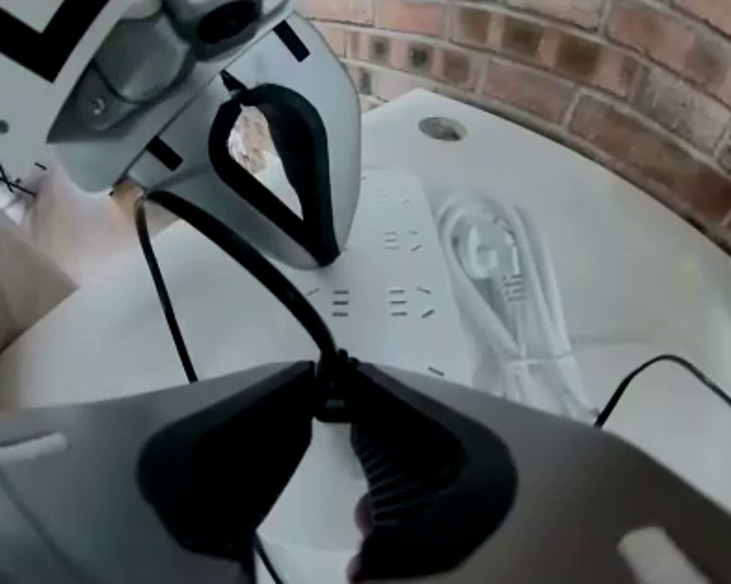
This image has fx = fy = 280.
- So how far away from us is the spot at pixel (484, 261) in this picture?
- 16.2 cm
- how far is the spot at pixel (493, 188) from the spot at pixel (110, 252) in real life
- 159.3 cm
- depth from camera for the spot at pixel (460, 283)
- 16.4 cm
